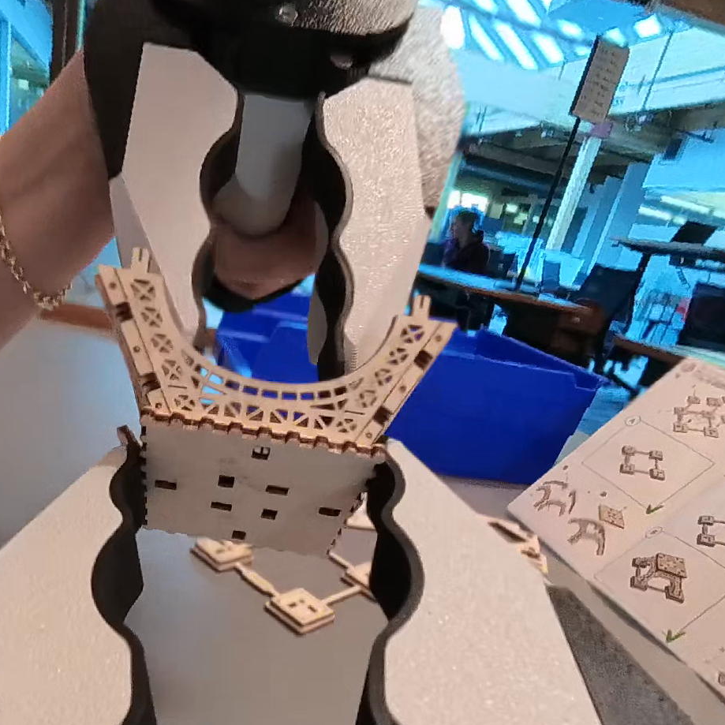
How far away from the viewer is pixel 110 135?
0.155 meters

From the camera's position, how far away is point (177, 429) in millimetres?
115

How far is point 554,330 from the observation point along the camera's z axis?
13.107ft

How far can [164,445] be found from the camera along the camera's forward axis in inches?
4.60

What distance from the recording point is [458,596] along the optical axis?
8.7cm

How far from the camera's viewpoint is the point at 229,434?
11.7 cm

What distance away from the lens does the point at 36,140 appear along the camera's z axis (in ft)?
0.861
